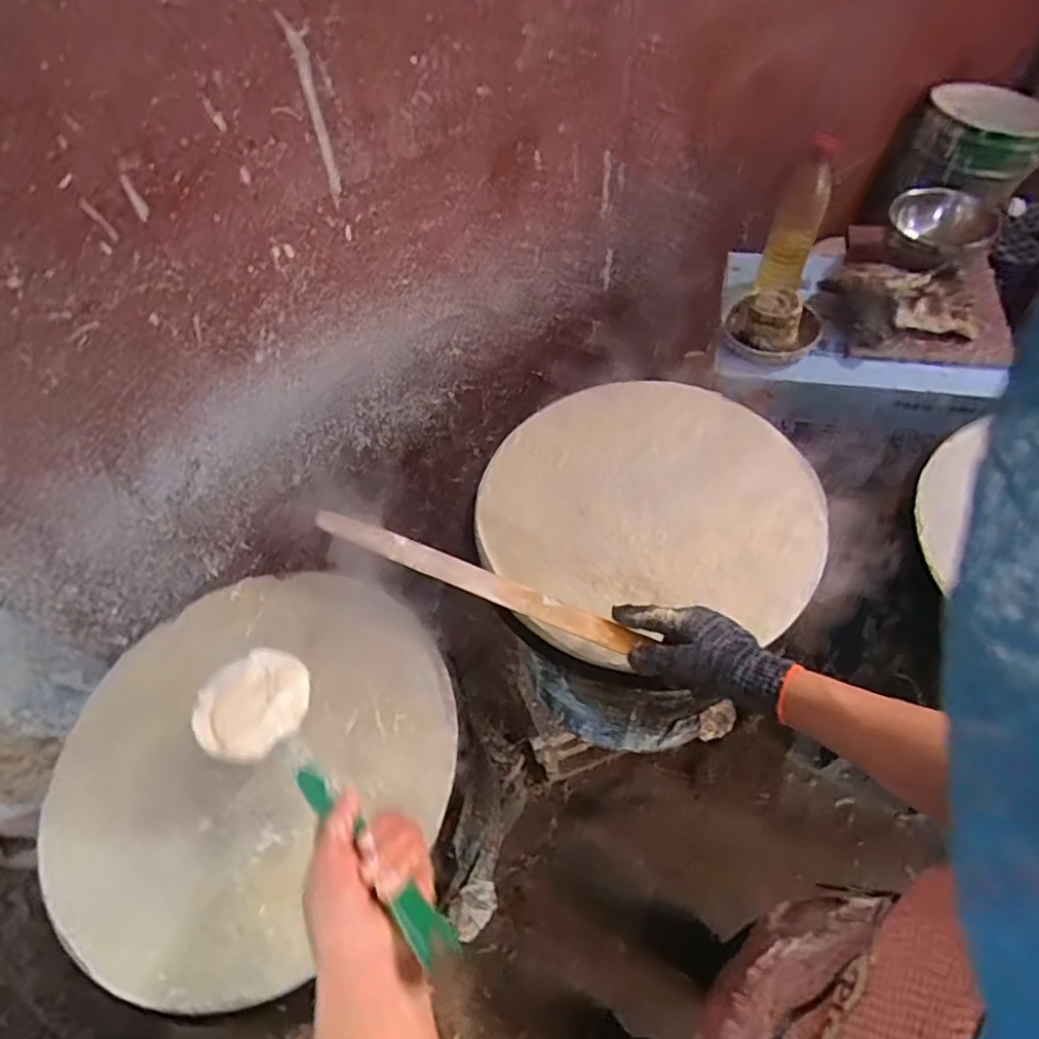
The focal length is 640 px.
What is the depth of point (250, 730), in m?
0.430
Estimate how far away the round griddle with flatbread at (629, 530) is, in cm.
70.3
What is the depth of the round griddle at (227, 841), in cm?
59.3
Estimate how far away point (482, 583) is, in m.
0.618
